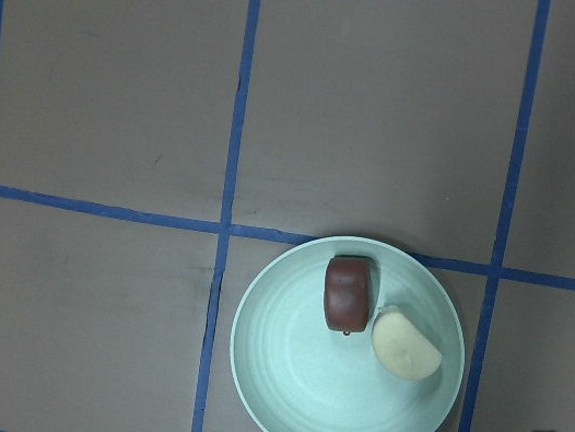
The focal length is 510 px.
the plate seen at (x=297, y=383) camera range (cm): 46.1
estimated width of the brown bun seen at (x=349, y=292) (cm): 4.1
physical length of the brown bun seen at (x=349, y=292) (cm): 6.5
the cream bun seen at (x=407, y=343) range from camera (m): 0.412
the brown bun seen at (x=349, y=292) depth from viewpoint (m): 0.412
